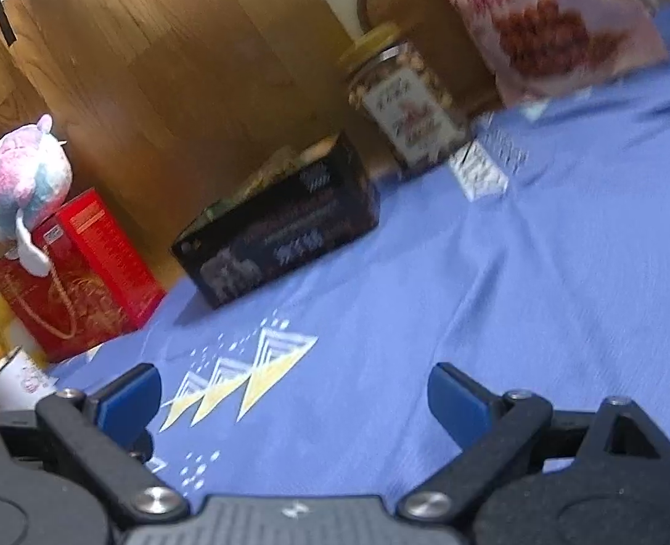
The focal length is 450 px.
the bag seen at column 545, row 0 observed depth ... 0.343 meters.
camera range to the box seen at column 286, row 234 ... 0.436 meters.
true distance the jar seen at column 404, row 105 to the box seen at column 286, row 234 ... 0.181 meters.
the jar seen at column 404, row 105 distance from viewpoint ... 0.449 meters.
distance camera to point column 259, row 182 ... 0.511 meters.
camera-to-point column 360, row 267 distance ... 0.368 meters.
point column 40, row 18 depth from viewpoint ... 0.483 meters.
